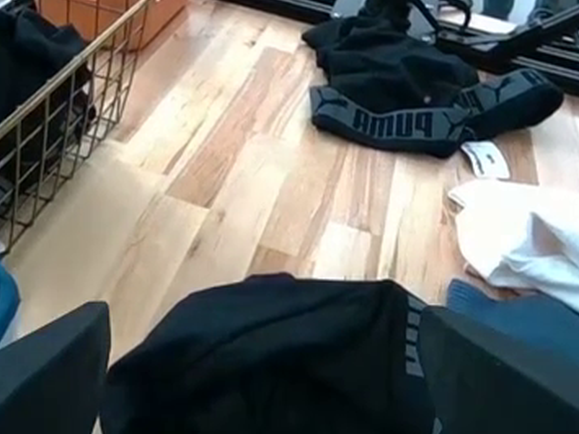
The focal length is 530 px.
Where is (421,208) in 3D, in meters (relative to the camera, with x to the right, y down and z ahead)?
(0.110, -0.007, 0.471)

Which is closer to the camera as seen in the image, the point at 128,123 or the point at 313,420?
the point at 313,420

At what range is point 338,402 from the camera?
248 mm

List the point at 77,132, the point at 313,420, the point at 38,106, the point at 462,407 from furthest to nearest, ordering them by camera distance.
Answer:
the point at 77,132 → the point at 38,106 → the point at 313,420 → the point at 462,407

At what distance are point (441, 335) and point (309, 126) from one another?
0.440m

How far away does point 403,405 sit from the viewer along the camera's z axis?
0.841ft

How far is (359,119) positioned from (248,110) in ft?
0.350

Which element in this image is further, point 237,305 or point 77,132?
point 77,132

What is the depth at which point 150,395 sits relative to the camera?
216mm

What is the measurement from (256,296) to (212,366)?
0.047 meters

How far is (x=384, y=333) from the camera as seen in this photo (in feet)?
0.882

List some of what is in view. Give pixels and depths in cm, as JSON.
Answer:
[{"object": "black cloth", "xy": [263, 389], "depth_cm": 22.8}]

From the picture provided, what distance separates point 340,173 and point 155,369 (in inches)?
11.80

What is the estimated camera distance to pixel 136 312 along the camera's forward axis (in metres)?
0.325

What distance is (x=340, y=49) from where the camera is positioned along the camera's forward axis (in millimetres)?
593

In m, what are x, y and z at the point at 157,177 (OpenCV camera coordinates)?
(-0.108, -0.032, 0.422)

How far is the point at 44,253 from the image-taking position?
33.9cm

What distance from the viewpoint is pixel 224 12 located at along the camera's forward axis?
674 millimetres
